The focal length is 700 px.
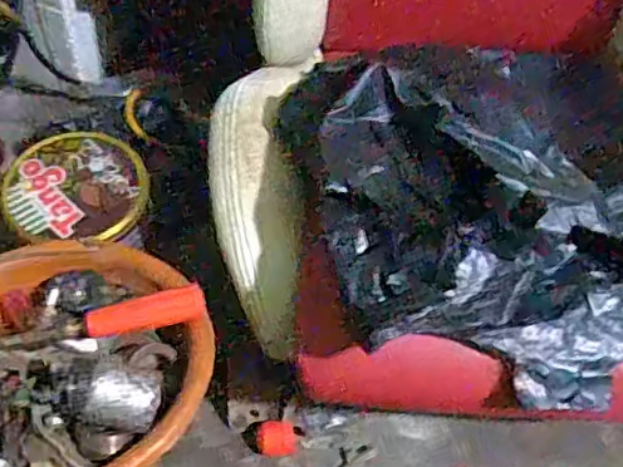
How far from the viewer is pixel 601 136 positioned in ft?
2.25

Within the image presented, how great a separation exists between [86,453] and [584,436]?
19.27 inches

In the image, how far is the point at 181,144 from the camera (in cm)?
94.3

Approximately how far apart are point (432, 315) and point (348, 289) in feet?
0.22

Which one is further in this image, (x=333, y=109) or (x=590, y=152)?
(x=590, y=152)

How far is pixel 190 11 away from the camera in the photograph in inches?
38.47

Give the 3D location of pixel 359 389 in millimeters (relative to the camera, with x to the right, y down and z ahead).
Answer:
(49, 158, 713)

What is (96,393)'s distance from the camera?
530 millimetres

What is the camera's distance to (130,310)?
592mm

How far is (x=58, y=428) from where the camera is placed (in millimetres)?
539

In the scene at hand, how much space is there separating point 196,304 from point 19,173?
0.836 feet

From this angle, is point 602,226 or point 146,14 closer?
point 602,226

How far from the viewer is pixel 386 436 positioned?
27.66 inches

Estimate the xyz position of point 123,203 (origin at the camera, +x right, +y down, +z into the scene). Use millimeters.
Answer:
(-189, -30, 696)

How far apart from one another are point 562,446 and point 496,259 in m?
0.27

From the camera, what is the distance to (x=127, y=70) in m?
1.00

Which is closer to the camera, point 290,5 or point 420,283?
point 420,283

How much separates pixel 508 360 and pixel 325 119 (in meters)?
0.24

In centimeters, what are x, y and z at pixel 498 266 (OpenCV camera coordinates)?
(14.6, 2.6, 56.1)

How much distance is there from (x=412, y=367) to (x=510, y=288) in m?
0.20

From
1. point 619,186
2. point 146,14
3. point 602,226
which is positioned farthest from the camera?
point 146,14

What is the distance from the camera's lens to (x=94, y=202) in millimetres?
690

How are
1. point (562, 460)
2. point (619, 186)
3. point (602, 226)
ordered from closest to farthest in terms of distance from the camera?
point (602, 226) → point (619, 186) → point (562, 460)
